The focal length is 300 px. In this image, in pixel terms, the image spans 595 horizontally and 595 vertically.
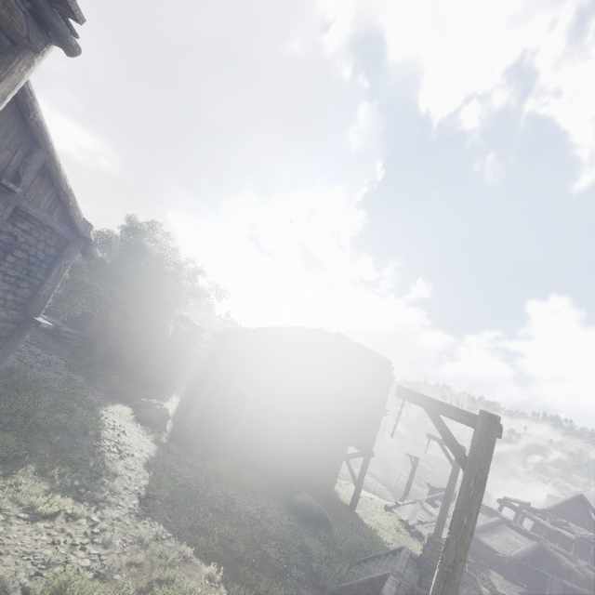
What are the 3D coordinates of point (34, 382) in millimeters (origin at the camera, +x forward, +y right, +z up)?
(12344, -10897, -3530)

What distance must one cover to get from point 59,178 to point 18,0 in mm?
4586

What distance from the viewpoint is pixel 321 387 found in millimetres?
17984

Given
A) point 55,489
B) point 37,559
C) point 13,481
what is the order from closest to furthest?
1. point 37,559
2. point 13,481
3. point 55,489

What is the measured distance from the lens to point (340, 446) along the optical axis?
1972cm

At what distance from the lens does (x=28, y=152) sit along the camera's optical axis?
766 centimetres

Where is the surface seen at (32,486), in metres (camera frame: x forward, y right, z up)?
(8.13, -7.26, -5.17)

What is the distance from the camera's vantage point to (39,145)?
774 cm

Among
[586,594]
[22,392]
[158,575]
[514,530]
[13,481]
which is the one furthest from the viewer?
[514,530]

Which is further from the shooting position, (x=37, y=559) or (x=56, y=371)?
(x=56, y=371)

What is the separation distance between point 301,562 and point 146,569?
5.92 meters

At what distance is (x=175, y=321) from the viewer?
25.4 m

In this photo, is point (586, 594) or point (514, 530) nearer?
point (586, 594)

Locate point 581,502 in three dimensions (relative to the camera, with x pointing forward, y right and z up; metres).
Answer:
(31.56, 30.13, -21.75)

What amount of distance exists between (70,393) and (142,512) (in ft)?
25.8

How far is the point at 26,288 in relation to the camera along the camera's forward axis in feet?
29.2

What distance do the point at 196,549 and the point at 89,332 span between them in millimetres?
24057

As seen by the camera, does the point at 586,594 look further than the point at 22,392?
Yes

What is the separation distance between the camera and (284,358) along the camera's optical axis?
19.0m

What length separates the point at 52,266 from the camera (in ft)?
30.8

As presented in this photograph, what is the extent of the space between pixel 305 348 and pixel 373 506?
43.5ft

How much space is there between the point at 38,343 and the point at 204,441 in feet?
41.4

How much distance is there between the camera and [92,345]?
26.0 meters
